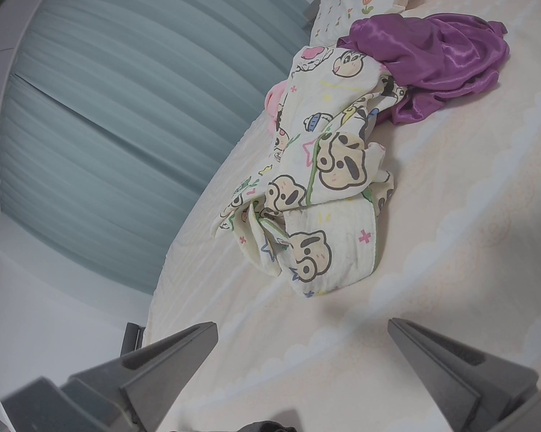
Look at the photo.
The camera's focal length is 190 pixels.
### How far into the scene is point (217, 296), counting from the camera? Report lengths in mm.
287 millimeters

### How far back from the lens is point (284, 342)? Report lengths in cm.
14.0 centimeters

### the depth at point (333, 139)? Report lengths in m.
0.107 meters

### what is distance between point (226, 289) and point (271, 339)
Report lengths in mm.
140 millimeters

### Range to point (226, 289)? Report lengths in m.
0.276 meters

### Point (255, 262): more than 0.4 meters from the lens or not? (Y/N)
N

